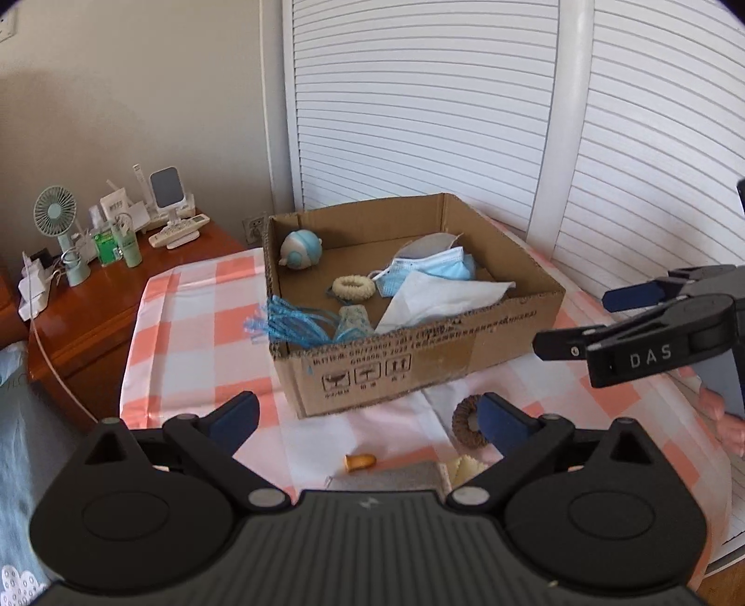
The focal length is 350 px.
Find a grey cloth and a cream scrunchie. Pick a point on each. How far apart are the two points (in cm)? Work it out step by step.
Grey cloth: at (387, 478), depth ≈ 22.0 cm
Cream scrunchie: at (354, 287), depth ≈ 35.0 cm
Gap in the image plane ≈ 14.2 cm
Depth gap = 35.0 - 22.0 = 13.0 cm
Distance = sqrt(gap in the image plane^2 + depth gap^2) = sqrt(14.2^2 + 13.0^2) = 19.3 cm
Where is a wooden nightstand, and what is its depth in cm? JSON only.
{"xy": [140, 271], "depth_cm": 55.7}
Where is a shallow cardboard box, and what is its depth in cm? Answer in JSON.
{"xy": [475, 347], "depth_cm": 27.9}
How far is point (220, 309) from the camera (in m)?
0.385
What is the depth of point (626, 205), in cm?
36.3
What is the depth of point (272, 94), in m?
0.823
